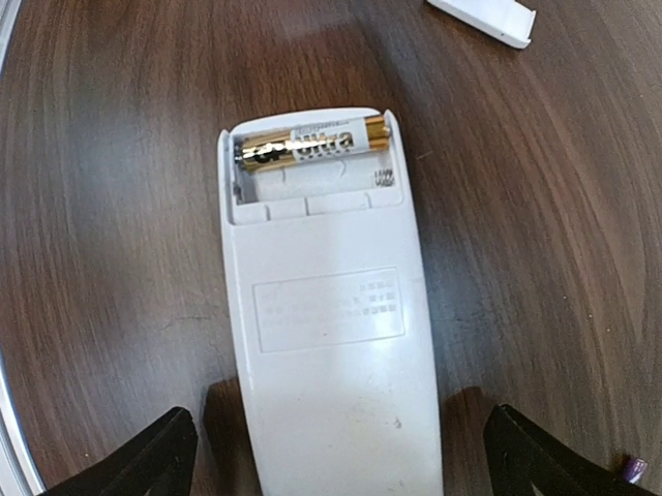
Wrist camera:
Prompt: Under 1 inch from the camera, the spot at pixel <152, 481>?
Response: No.

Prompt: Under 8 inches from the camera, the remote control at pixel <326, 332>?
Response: Yes.

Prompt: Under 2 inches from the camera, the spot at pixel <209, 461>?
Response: No.

